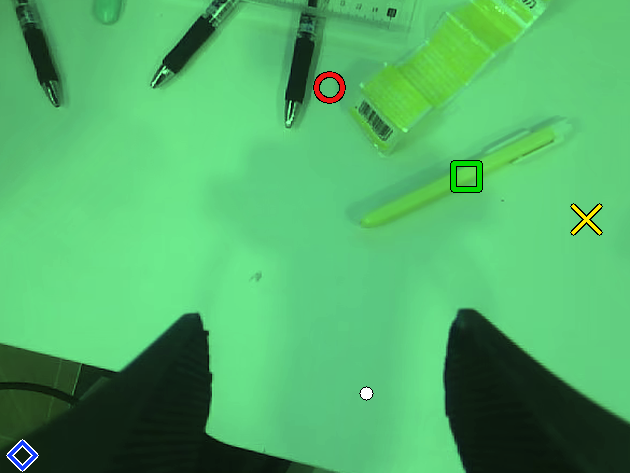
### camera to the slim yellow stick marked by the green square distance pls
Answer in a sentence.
The depth of the slim yellow stick marked by the green square is 29.2 cm.

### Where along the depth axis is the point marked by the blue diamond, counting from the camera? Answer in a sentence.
The camera depth at the point marked by the blue diamond is 6.9 cm.

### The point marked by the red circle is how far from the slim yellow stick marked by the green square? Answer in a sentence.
Measured in 3D, the distance from the slim yellow stick marked by the green square to the point marked by the red circle is 9.9 cm.

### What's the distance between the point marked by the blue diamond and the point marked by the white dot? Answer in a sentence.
A straight line from the point marked by the blue diamond to the point marked by the white dot would be 25.1 cm long.

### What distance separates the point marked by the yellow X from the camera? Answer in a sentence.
From where the picture was taken, the point marked by the yellow X is about 29.0 cm away.

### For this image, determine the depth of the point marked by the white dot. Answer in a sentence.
The camera depth at the point marked by the white dot is 30.3 cm.

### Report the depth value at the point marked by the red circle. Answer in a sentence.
Measured from the camera, the point marked by the red circle is 32.0 cm away.

